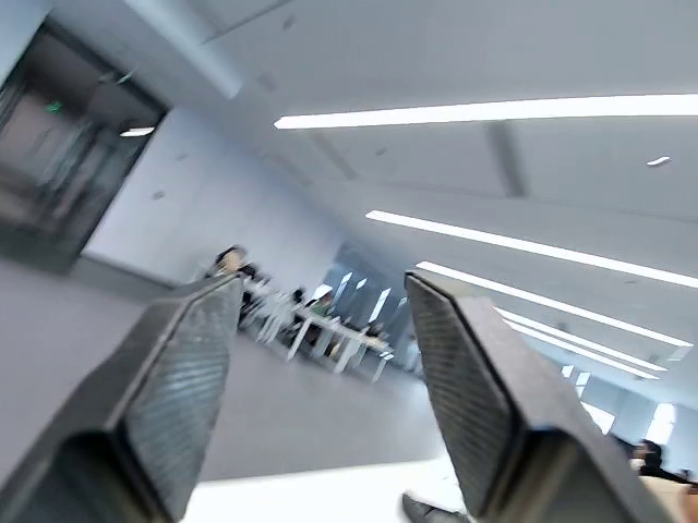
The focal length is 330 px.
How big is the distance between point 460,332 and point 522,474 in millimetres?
29

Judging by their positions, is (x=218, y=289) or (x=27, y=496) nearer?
(x=27, y=496)

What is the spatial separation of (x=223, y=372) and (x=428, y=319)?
2.21 inches

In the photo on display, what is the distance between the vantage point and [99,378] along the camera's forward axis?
6.3cm

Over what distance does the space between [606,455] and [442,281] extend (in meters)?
0.043

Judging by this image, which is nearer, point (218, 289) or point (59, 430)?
point (59, 430)

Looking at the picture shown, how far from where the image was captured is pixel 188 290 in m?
0.082

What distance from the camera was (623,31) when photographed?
5.013 ft

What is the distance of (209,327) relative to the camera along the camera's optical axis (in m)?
0.081

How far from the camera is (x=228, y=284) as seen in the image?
9.4 cm

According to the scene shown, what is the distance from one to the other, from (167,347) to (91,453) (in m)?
0.021

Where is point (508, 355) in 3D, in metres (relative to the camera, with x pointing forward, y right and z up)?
(0.066, 0.033, -0.017)

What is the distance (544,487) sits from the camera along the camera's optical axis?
6.0 centimetres

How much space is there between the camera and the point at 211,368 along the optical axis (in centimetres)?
8.2

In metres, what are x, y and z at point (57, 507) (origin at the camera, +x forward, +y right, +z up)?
(0.051, -0.045, -0.037)

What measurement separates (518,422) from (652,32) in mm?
2277

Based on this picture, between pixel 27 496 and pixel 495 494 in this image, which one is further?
pixel 495 494

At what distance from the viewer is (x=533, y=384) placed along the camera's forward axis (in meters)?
0.064

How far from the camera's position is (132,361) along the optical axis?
0.065 meters

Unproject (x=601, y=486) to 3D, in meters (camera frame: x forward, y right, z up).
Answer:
(0.052, 0.041, -0.034)
